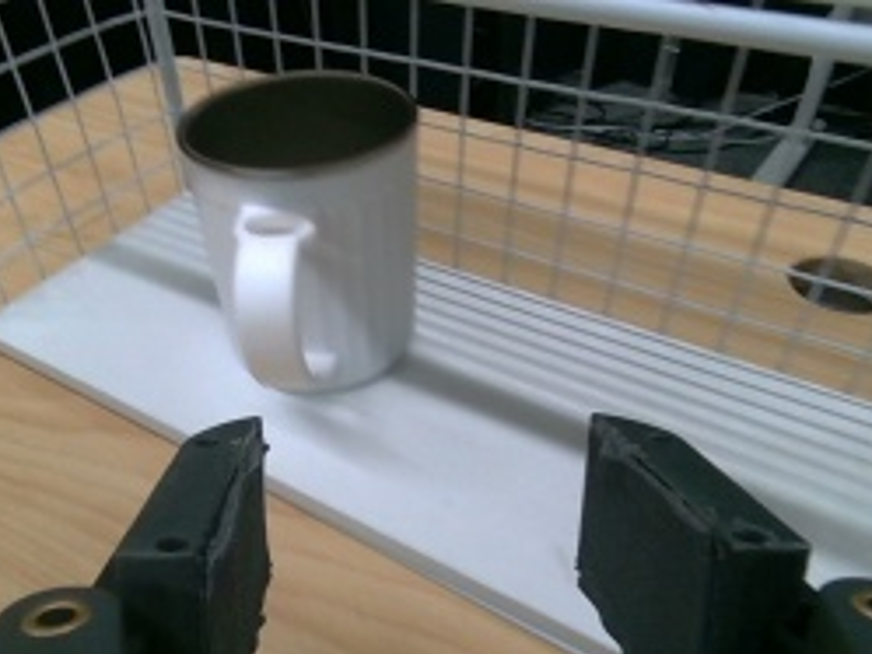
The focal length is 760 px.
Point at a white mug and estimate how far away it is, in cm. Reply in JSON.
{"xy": [299, 141], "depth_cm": 31.1}
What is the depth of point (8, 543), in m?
0.29
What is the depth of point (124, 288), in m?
0.38
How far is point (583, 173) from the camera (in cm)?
46.8
